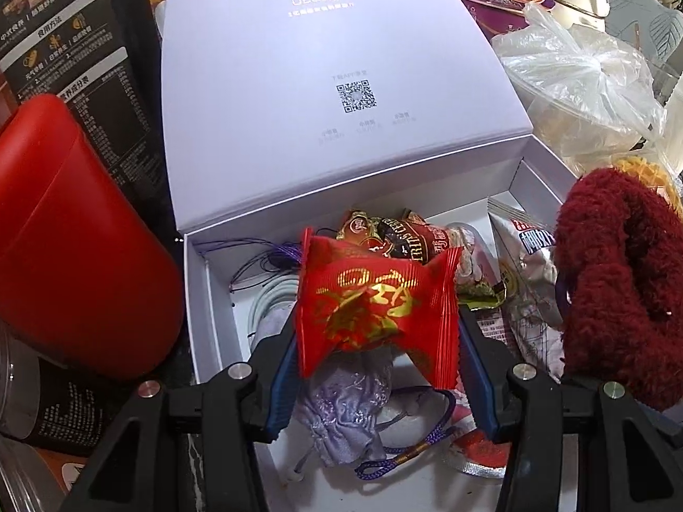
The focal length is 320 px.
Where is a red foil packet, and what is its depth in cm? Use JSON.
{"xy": [361, 298], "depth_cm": 8.8}
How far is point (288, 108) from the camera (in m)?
0.16
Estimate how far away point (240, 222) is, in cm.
14.9
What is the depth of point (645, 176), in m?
0.17
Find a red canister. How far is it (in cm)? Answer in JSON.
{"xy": [109, 293], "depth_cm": 10.7}
